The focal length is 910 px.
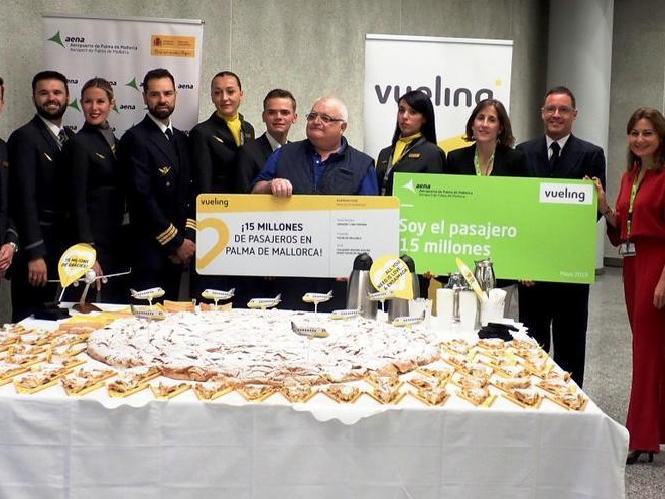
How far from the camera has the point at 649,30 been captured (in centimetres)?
1123

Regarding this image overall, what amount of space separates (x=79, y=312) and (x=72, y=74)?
2441mm

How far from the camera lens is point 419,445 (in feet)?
7.70

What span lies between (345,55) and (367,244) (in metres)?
4.19

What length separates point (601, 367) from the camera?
5948 mm

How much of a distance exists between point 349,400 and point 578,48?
8.65m

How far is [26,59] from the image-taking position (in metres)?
5.86

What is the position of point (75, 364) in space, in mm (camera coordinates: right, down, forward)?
(-754, 337, 2701)

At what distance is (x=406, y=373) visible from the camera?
269 centimetres

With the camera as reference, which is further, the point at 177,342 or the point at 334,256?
the point at 334,256

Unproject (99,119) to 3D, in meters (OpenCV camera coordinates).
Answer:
(-1.23, -0.69, 4.86)

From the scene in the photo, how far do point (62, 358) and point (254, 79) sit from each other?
4627 millimetres

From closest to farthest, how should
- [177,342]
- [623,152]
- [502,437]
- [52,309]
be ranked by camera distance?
[502,437] → [177,342] → [52,309] → [623,152]

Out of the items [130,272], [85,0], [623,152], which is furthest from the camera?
[623,152]

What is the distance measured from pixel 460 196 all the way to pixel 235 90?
1721 mm

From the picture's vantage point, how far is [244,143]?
4977mm

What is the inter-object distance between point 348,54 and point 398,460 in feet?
19.1

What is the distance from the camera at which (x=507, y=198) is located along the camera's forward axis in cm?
389

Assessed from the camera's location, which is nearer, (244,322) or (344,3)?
(244,322)

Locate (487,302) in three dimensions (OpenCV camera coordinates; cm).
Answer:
(58, 20, 340)

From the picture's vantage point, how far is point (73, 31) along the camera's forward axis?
554cm

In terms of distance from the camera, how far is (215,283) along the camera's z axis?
14.1 feet

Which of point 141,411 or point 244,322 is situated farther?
point 244,322
